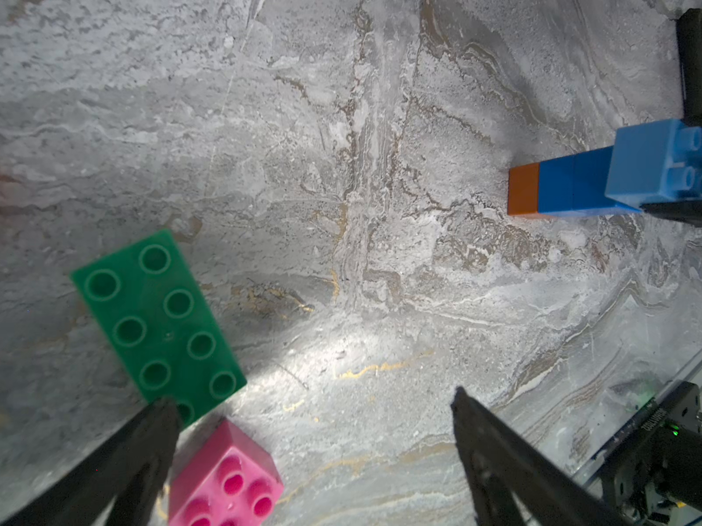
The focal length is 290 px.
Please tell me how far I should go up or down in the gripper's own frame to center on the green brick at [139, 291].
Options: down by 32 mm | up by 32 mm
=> up by 32 mm
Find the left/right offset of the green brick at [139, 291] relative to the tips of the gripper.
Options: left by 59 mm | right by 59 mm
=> left by 59 mm
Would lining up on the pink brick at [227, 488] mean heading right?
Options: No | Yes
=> No
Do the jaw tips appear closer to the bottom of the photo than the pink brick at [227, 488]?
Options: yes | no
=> no
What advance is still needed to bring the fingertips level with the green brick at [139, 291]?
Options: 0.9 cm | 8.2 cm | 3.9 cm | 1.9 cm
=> 1.9 cm
